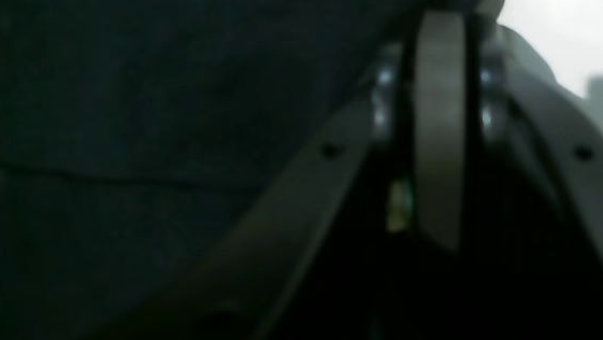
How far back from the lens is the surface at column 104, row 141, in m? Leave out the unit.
0.172
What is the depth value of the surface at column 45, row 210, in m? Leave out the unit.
0.186
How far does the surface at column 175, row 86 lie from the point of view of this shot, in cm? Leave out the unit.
15.7
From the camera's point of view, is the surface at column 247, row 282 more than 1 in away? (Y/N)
Y
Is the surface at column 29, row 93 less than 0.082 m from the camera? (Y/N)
N
